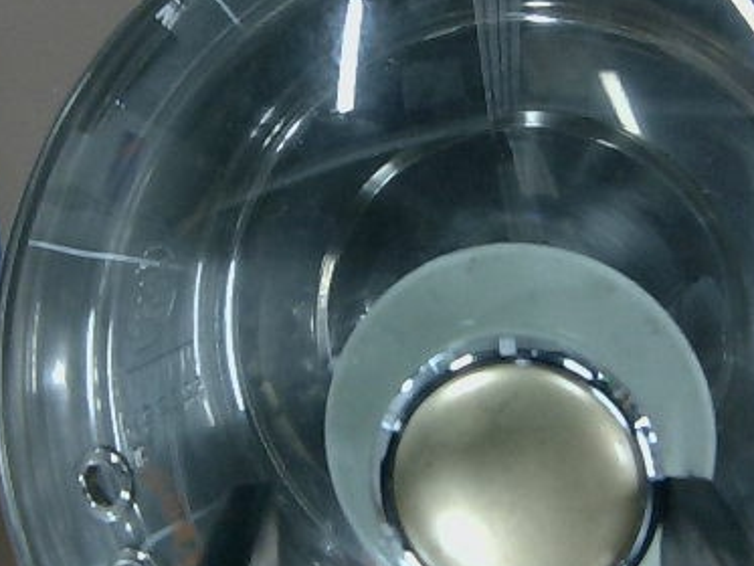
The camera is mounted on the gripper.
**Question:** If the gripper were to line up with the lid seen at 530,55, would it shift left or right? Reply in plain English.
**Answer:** Right!

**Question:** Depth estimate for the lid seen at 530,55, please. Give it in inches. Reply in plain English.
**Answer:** 9 in.

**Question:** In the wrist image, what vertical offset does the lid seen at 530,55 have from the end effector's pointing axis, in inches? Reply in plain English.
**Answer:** 3 in up in the tool frame.

